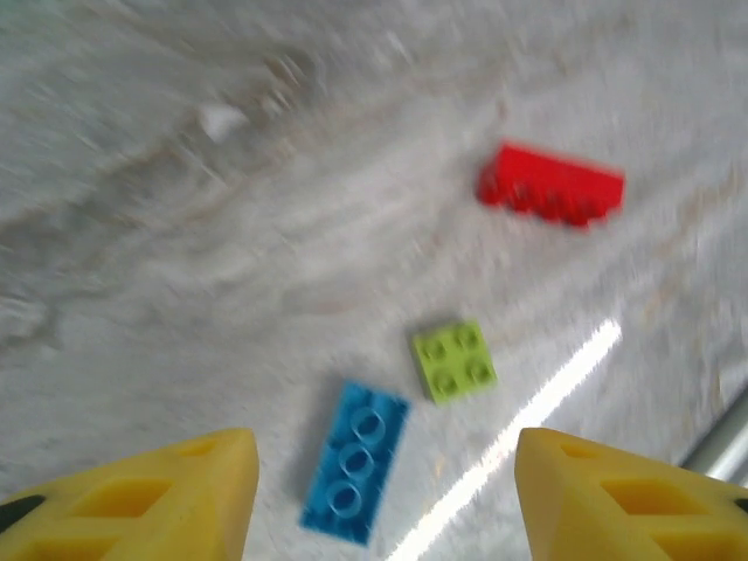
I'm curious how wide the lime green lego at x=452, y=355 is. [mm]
Just about 32 millimetres.
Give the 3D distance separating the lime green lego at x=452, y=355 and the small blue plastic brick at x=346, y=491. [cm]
Roughly 7.5 centimetres in a straight line.
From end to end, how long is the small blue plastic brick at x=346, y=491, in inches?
2.4 inches end to end.
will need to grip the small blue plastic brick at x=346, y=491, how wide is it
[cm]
3.0 centimetres or so.
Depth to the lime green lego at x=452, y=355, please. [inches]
Maybe 8.3 inches.
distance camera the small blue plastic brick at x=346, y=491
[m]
Somewhere near 0.196 metres.
